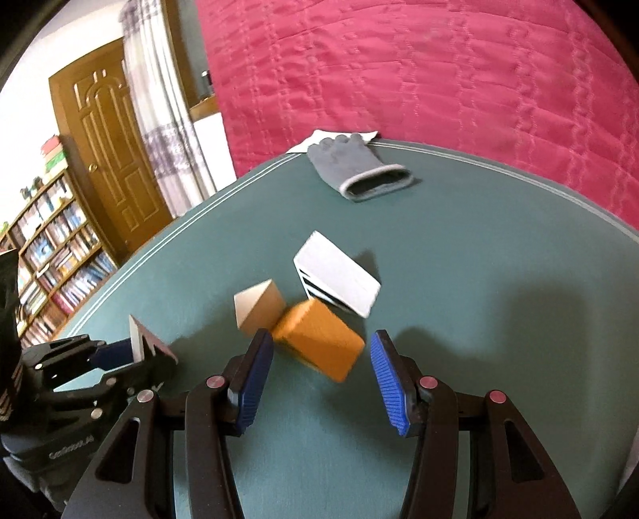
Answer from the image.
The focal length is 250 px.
The distance from the camera to the tan wooden prism located at (257, 309) comes out to 14.2 centimetres.
Between the orange block located at (319, 345) and the surface at (208, 171), the nearer to the camera turns out to be the orange block located at (319, 345).
Looking at the surface at (470, 411) and the white striped block located at (338, 279), the camera sits closer to the surface at (470, 411).
